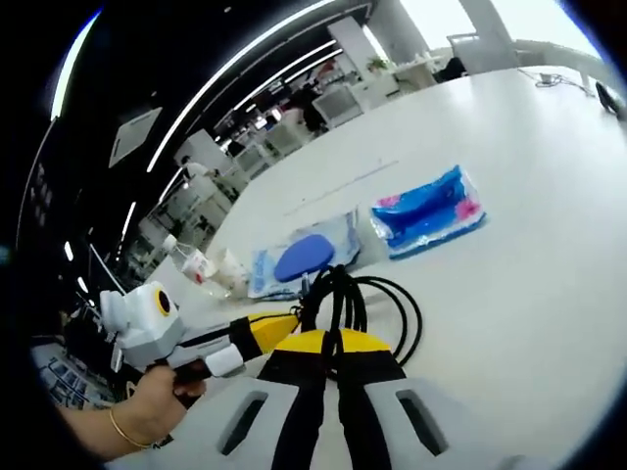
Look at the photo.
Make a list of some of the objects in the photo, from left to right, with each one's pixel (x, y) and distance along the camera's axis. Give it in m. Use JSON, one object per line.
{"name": "clear plastic bottle", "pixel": [188, 259], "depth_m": 0.334}
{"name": "light blue plastic packet", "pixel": [340, 230], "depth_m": 0.312}
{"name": "green potted plant", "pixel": [375, 65], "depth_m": 2.303}
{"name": "light blue plastic packet", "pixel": [415, 220], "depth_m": 0.238}

